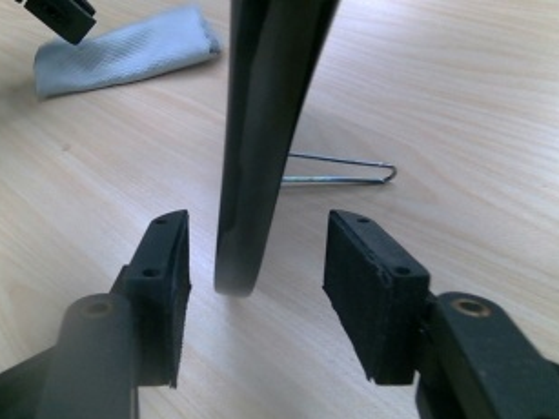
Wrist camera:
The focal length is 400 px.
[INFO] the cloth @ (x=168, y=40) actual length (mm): 133
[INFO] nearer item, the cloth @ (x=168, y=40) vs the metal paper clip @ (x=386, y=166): metal paper clip
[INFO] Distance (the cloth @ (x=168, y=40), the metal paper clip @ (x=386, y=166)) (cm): 18
